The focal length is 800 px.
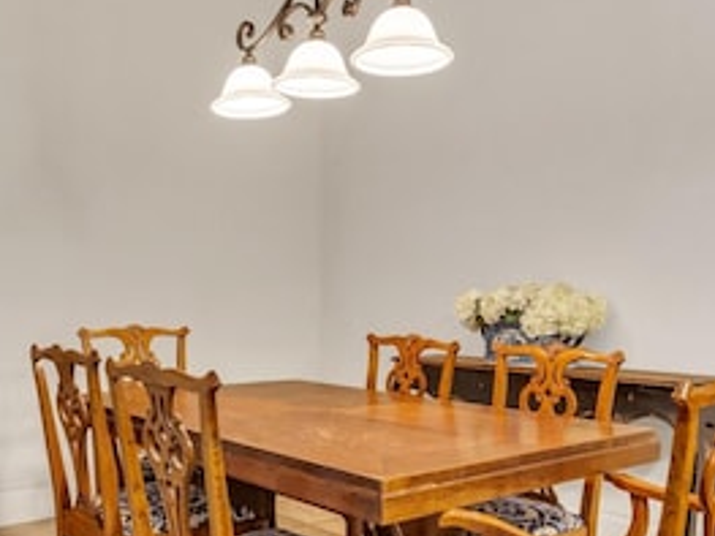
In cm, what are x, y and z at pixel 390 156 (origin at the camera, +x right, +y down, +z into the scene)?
(17, -66, 483)

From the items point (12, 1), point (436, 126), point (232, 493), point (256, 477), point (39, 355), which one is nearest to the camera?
point (256, 477)

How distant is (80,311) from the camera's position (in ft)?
13.3

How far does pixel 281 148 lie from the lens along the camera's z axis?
503cm

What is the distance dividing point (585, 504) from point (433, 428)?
693mm

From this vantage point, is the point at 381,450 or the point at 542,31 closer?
the point at 381,450

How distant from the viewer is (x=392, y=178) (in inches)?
189

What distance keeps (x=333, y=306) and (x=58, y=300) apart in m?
1.79

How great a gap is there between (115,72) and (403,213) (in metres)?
1.80

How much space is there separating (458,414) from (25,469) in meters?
2.44

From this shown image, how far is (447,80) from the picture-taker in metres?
4.51

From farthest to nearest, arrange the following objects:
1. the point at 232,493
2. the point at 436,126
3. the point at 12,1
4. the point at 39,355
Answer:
the point at 436,126, the point at 12,1, the point at 232,493, the point at 39,355

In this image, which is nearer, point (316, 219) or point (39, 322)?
point (39, 322)

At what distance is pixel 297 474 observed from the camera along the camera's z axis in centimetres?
175

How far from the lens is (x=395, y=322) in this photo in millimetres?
4752

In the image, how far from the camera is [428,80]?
4.60 metres

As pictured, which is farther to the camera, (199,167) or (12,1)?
(199,167)

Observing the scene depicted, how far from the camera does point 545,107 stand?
13.3 feet

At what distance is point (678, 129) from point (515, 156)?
823 millimetres

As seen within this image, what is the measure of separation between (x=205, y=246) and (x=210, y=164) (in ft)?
1.57

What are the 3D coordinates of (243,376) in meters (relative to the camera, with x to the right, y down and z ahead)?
(-0.71, 0.66, 4.80)

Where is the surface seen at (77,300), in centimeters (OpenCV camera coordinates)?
(-147, 17, 405)

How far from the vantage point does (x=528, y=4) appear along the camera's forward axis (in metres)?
4.15
